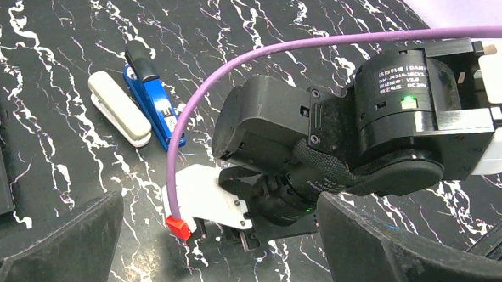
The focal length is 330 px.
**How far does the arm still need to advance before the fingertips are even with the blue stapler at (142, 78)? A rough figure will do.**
0.28 m forward.

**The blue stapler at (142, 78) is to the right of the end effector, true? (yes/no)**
No.

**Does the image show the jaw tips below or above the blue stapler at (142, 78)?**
Below.

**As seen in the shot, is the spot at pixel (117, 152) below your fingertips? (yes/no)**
No.

